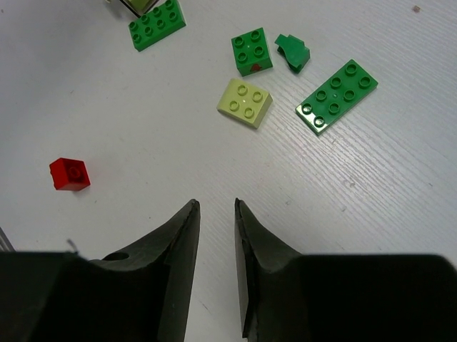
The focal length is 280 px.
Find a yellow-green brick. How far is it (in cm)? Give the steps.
Location: (245, 102)
Edges: (223, 92), (266, 112)
Size in the image = √((266 − 223)² + (112 − 92)²) = 47 px
True size ≈ 4.4 cm
Depth = focal length × true size ÷ size in the image = 280 × 4.4 ÷ 47 = 26.2 cm
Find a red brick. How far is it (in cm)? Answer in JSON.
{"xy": [70, 173], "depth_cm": 30.8}
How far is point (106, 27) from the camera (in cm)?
34.1
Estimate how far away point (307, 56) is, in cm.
25.1
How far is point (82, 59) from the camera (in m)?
0.35
